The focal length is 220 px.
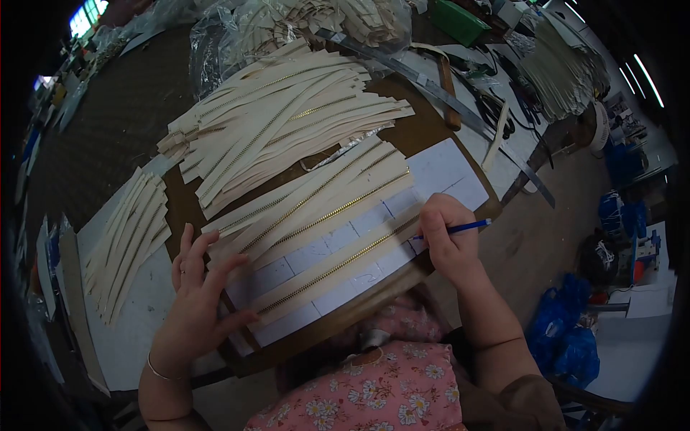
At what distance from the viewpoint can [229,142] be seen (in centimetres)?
24.8

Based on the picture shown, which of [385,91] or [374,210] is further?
[385,91]

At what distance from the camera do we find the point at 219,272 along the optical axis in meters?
0.192

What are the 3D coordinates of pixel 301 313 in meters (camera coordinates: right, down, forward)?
(-0.052, 0.107, 0.232)

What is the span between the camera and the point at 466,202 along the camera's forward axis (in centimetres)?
28.7

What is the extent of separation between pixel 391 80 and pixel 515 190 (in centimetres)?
30.9

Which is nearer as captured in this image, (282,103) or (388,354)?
(388,354)

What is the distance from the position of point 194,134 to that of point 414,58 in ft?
1.410

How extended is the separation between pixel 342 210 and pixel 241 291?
0.155 metres

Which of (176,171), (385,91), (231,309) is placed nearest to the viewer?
(231,309)

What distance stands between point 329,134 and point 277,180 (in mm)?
89

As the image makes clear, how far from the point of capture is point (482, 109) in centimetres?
34.4

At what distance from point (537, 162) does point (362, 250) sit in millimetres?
467

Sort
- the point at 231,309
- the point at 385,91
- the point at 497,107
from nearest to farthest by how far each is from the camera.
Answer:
the point at 231,309 → the point at 385,91 → the point at 497,107

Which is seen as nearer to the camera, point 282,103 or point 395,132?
point 282,103

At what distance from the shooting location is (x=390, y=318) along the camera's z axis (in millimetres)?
317

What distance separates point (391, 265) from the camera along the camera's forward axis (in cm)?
25.8

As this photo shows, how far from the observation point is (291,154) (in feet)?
0.852

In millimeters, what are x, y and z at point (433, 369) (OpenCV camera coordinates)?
(95, 166, 189)

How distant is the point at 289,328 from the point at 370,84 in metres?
0.365

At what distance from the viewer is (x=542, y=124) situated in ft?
1.347

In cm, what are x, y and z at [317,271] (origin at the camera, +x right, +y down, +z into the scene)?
(-3.4, 5.9, 24.6)

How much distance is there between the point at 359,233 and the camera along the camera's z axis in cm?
25.9
